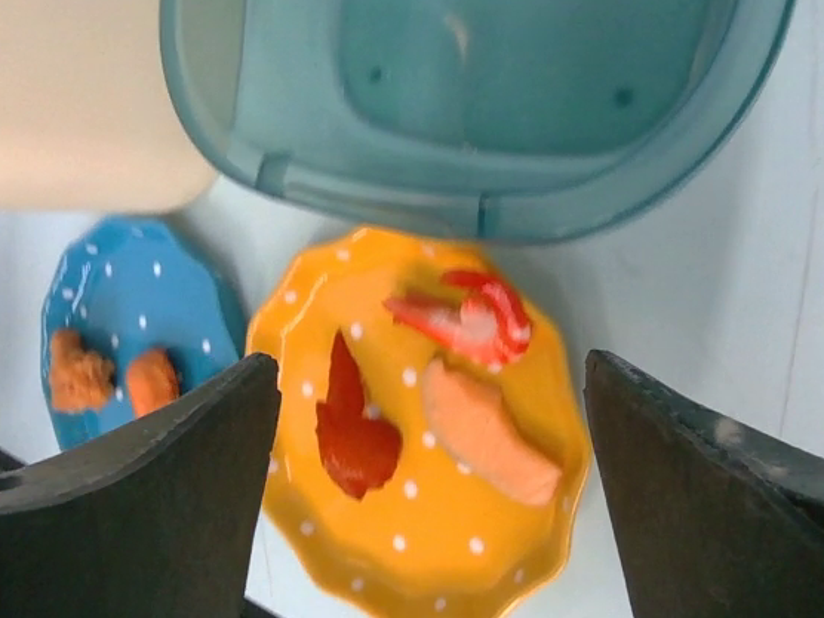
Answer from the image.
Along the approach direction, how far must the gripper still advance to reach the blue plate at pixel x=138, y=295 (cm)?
About 17.9 cm.
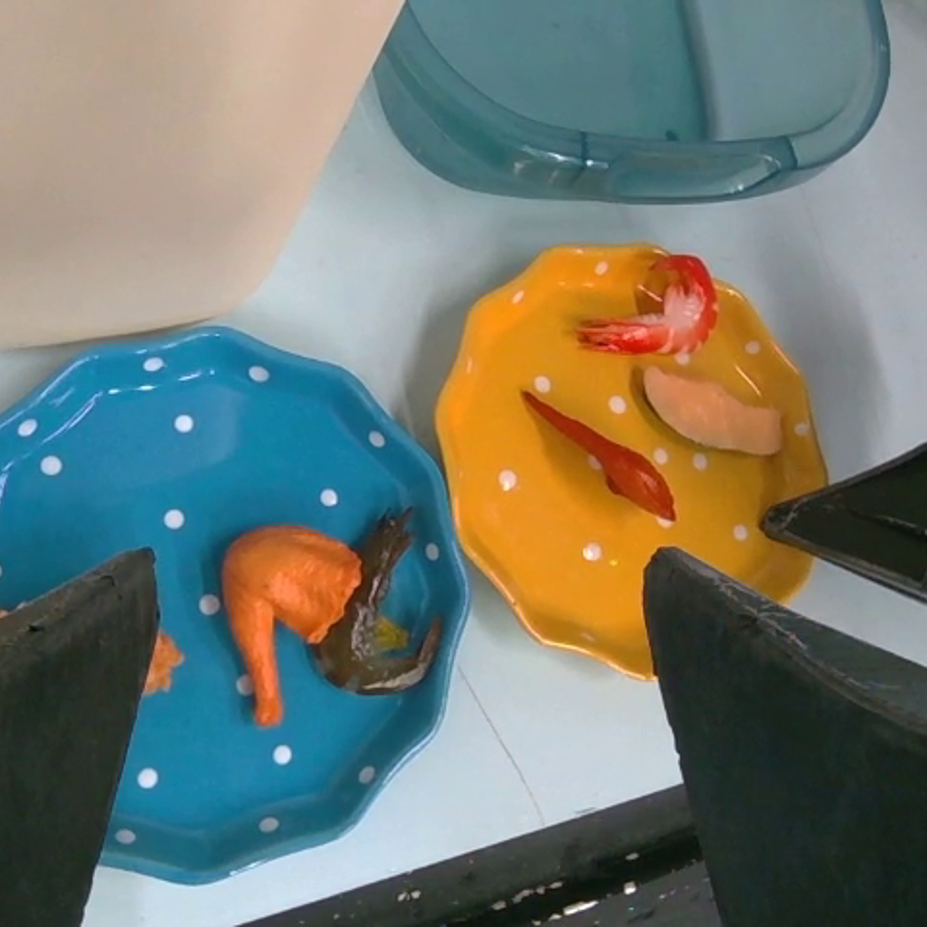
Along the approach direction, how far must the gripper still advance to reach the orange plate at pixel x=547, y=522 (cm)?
About 13.5 cm.
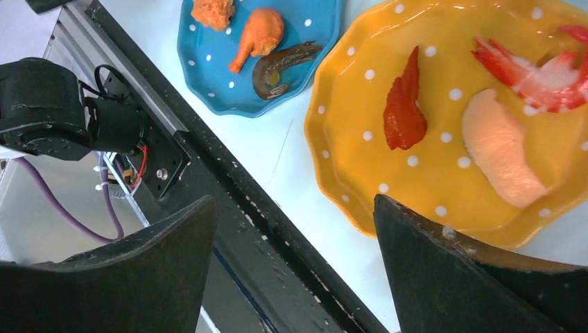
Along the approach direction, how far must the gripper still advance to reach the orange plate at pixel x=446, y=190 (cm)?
About 4.3 cm.
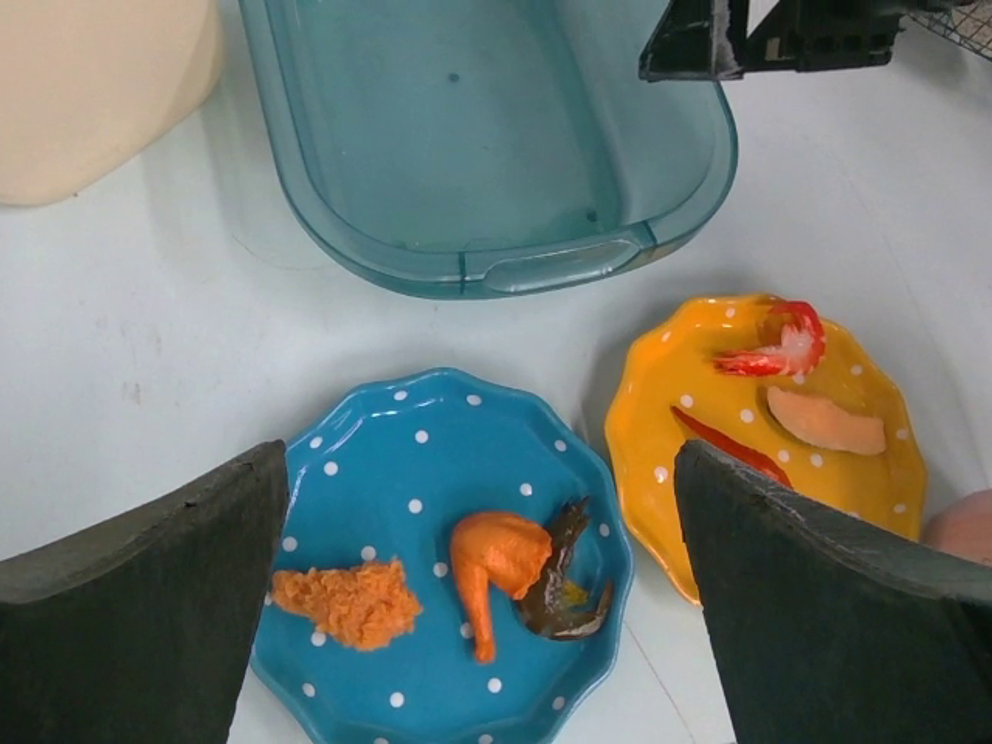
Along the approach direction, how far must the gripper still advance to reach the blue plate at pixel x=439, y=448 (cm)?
About 12.1 cm.
